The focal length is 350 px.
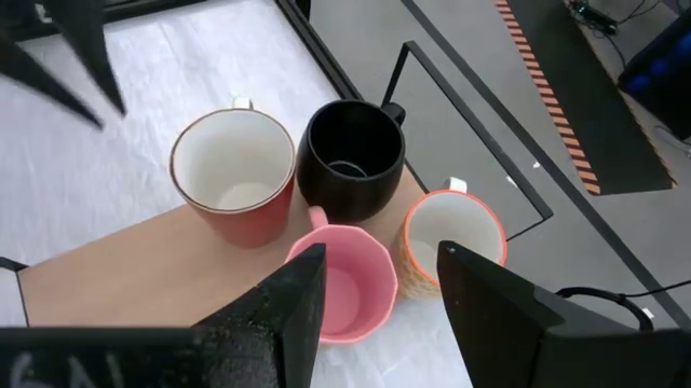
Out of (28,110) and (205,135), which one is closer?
(205,135)

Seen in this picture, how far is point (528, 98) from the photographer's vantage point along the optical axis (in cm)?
179.6

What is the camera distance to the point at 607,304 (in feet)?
4.262

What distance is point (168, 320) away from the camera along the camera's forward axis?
0.317m

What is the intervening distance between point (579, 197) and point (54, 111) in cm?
181.4

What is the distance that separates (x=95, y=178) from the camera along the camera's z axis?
0.411 meters

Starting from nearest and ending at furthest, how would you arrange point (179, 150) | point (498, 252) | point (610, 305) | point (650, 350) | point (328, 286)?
1. point (650, 350)
2. point (179, 150)
3. point (498, 252)
4. point (328, 286)
5. point (610, 305)

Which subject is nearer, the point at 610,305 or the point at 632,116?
the point at 610,305

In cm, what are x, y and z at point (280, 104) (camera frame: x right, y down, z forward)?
(-9.5, -13.3, 49.7)

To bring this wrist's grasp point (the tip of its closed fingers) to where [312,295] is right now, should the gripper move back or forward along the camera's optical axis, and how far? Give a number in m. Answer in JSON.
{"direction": "back", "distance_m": 0.028}

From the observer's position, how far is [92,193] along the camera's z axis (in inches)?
15.84

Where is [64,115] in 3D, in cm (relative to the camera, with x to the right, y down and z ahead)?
(-36.1, -10.4, 44.1)

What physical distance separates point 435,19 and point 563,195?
1.181 meters

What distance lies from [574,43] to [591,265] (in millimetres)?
1395

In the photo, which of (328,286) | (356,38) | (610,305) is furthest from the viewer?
(356,38)

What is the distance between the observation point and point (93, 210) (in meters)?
0.394

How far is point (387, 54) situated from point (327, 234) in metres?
1.713

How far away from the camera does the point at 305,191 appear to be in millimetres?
330

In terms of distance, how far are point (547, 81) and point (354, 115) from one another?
6.429 feet

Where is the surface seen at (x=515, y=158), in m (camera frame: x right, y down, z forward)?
(0.782, -0.176, 1.610)

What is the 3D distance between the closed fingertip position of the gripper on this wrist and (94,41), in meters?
0.203

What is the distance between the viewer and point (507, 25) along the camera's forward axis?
2044 mm

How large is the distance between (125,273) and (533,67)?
2162 millimetres

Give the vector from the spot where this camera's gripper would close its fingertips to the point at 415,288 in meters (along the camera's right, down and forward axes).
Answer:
(0.048, 0.061, 0.192)

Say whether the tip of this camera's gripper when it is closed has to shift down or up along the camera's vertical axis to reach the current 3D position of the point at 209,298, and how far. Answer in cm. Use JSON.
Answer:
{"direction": "down", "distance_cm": 7.8}

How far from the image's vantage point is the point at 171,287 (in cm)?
33.0

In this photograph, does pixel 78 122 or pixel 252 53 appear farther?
pixel 252 53
